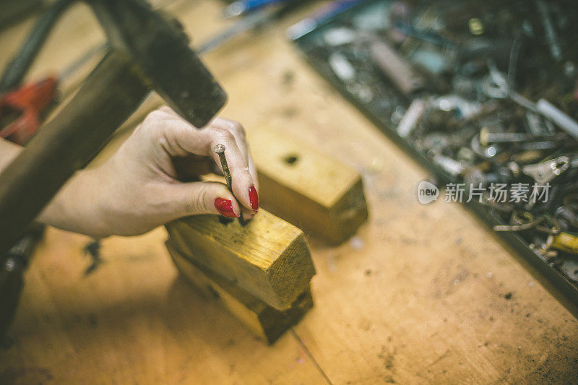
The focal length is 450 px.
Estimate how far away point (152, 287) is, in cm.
42.9
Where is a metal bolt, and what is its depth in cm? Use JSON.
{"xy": [227, 178], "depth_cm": 31.1}
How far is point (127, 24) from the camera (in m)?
0.252
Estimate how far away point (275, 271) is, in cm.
31.4
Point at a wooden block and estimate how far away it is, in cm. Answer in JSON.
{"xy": [250, 254], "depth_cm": 31.6}
